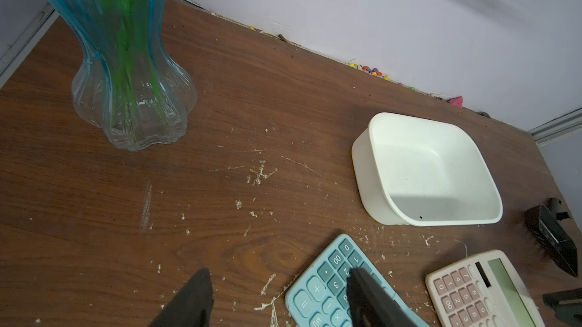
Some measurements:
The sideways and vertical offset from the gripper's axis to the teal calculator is 0.045 meters to the right and 0.161 meters down.
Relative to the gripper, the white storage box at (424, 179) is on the right.
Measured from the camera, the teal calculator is 0.246 meters away.
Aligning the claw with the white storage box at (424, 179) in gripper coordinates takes 0.268 meters to the right and 0.126 meters down.
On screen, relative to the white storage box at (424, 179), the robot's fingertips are lower.
